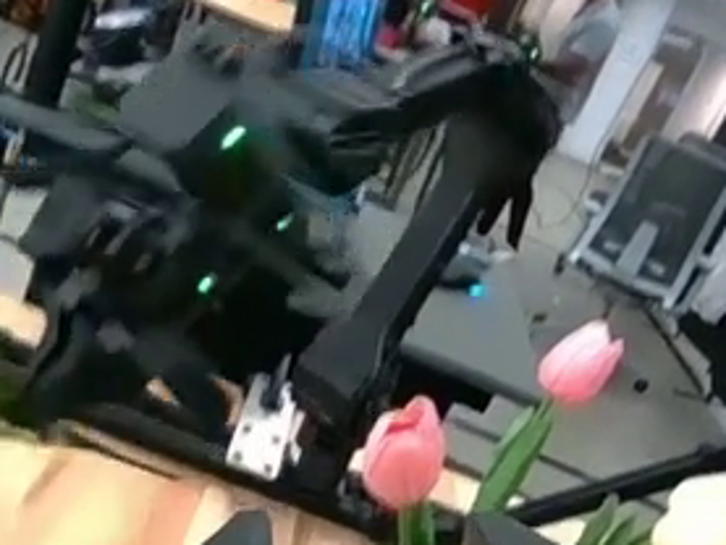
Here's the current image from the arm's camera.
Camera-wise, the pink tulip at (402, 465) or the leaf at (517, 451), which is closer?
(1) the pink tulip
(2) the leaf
(1) the pink tulip

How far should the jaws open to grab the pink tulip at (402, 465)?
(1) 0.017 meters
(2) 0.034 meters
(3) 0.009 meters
(2) 0.034 meters

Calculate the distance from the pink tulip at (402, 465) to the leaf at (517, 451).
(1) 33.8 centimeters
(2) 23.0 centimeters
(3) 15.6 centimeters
(3) 15.6 centimeters

